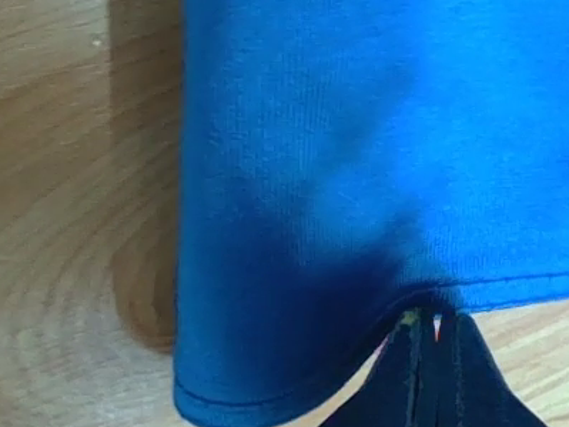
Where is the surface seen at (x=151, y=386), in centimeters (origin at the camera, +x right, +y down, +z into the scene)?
(-1.9, 2.6, 14.3)

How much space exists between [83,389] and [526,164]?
0.073 m

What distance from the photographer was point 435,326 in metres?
0.135

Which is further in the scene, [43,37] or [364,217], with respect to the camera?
[364,217]

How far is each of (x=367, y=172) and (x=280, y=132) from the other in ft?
0.049

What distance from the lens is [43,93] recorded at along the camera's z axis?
11.1 cm

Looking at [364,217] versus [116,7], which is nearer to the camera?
[116,7]

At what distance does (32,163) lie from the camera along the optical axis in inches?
4.51

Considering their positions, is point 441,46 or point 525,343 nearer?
point 441,46

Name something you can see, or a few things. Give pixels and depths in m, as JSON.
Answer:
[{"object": "narrow blue case", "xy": [438, 16], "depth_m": 0.123}]

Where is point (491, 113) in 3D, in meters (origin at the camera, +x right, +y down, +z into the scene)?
(0.031, -0.015, 0.134)

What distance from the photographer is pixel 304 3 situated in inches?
4.50

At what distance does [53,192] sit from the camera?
0.388ft

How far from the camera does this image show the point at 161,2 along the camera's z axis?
112mm

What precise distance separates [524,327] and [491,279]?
4.7cm

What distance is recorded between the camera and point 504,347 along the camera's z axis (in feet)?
0.621

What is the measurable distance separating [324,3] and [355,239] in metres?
0.034

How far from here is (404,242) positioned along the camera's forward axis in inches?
5.36
